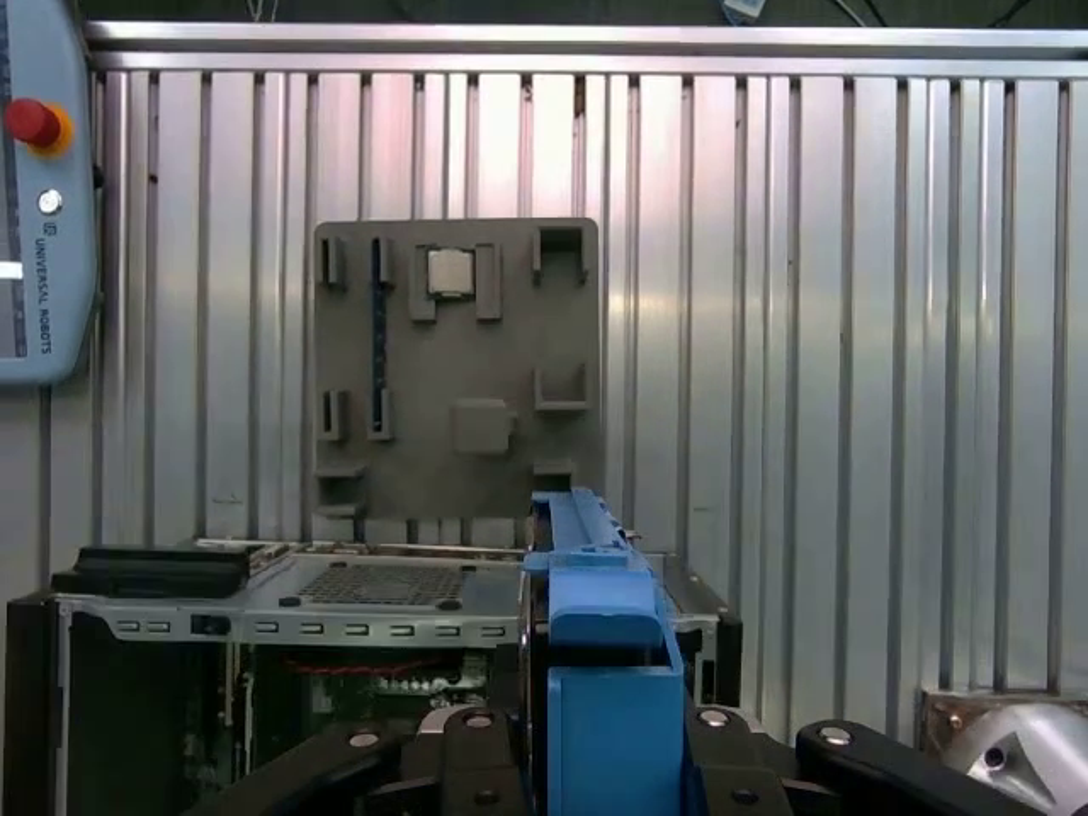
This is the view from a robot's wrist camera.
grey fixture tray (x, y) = column 461, row 374
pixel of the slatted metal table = column 816, row 340
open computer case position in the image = column 339, row 585
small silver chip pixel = column 451, row 271
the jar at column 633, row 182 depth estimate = Jar not found
